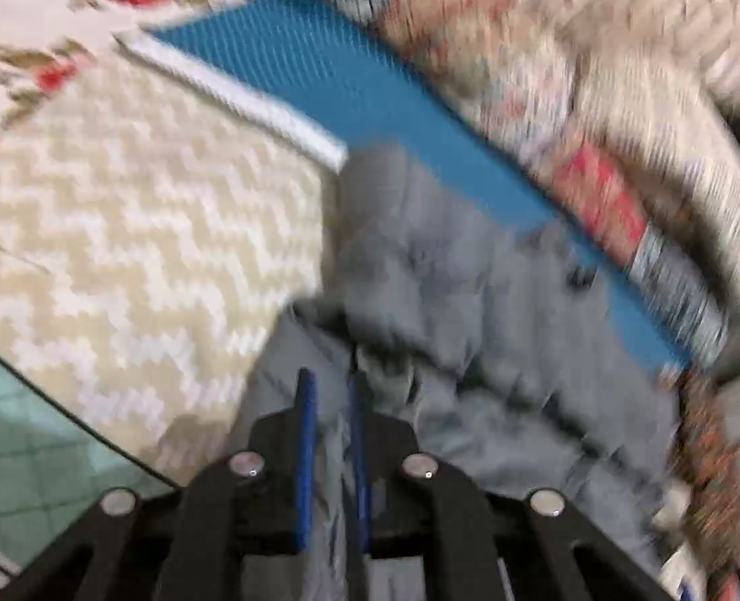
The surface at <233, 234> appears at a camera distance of 24.5 cm.
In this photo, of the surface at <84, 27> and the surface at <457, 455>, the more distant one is the surface at <84, 27>.
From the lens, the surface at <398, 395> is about 22.1 cm away.
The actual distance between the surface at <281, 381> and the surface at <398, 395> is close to 6.3 cm.
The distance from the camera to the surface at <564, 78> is 78.0 cm.
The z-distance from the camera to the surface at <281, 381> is 20.5 cm.
